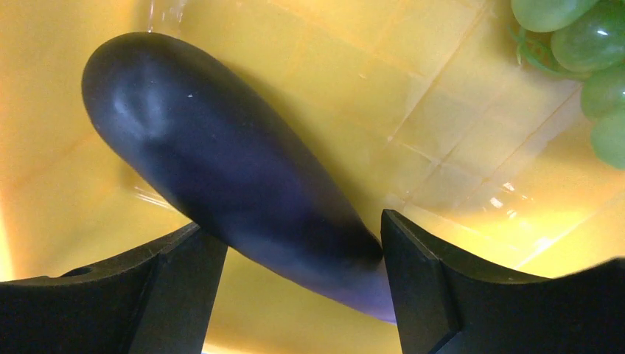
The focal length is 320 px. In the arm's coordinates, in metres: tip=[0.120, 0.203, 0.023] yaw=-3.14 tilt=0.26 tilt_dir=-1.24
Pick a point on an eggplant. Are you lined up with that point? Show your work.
Eggplant: pixel (185, 122)
Going straight down, the gripper lands at: (305, 215)
Error right in the image ~ -0.028 m
Error up in the image ~ 0.063 m
Image right, in the arm's axes = (cos(yaw), sin(yaw)) = (cos(-3.14), sin(-3.14)) = (-1.000, -0.002)
Image up, in the arm's axes = (-sin(yaw), cos(yaw)) = (0.002, -1.000)
Move = error right * image right + error up * image up = -0.028 * (-1.000, -0.002) + 0.063 * (0.002, -1.000) = (0.028, -0.063) m
Goal = tip + move = (0.120, 0.203) + (0.028, -0.063) = (0.148, 0.140) m
Distance to move = sqrt(0.028**2 + (-0.063)**2) = 0.069 m
Lined up (within 0.02 m)? 0.069 >= 0.02, so no
